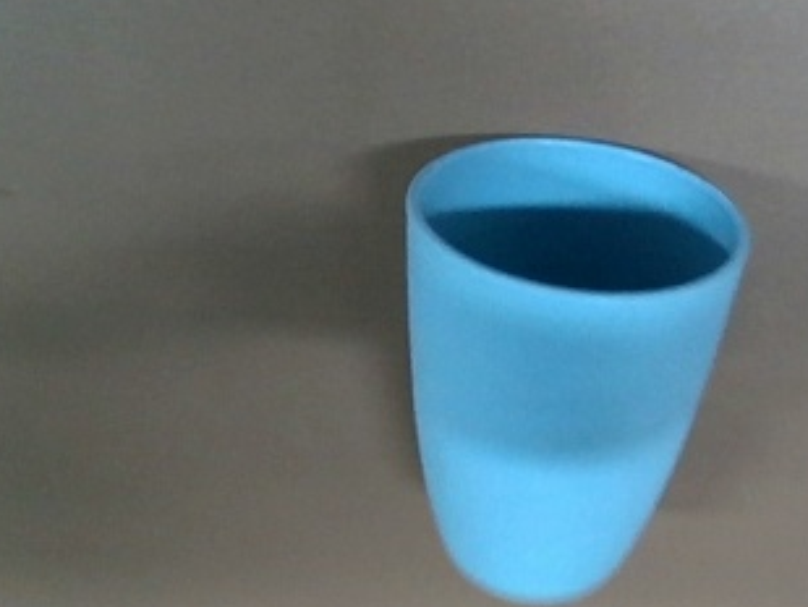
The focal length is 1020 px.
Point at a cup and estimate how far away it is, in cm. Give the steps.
Pixel: (576, 265)
Endpoints: (575, 138), (586, 591)
Size in pixels = √((586 − 575)² + (591 − 138)²) = 453 px
Actual size ≈ 11.6 cm
Distance from the camera = focal length × actual size ÷ size in pixels = 1020 × 11.6 ÷ 453 = 26.1 cm
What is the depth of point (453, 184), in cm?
24.8
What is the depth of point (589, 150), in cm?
25.7
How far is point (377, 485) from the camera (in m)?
0.31
